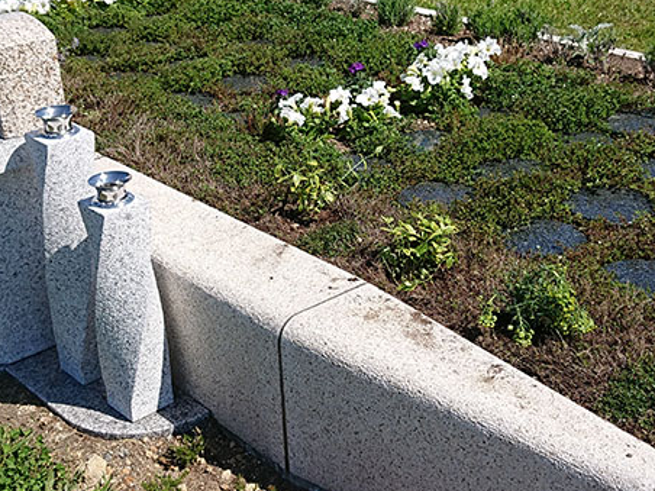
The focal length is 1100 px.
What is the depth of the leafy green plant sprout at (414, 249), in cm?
347.1
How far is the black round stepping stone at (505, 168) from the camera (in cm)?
440.0
